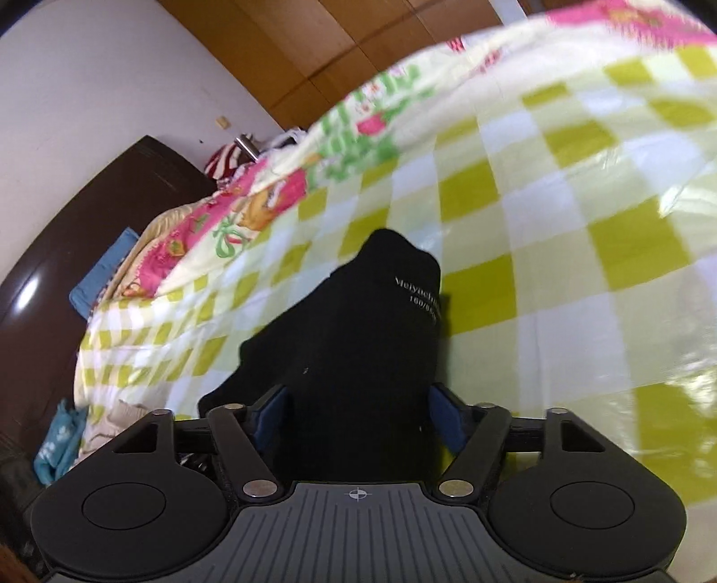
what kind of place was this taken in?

it looks like a bedroom.

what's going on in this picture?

a black gripper is reaching toward a crumpled piece of black fabric on a bed with checkered and floral covers.

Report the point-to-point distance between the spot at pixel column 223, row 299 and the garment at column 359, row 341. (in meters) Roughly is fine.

About 0.41 metres.

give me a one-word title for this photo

laundry

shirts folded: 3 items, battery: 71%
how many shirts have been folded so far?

3 shirts have been folded.

